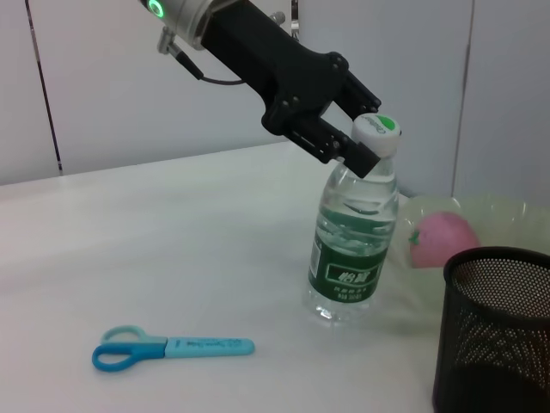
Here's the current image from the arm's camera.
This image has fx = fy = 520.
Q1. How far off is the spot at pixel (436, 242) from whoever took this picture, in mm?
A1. About 479 millimeters

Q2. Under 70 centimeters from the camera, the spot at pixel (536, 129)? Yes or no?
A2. Yes

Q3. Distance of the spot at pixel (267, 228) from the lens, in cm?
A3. About 62.3 centimeters

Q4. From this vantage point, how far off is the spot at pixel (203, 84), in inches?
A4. About 33.9 inches

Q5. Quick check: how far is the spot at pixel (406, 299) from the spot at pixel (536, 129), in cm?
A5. About 20.6 centimeters

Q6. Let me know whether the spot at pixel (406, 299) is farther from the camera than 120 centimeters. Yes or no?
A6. No

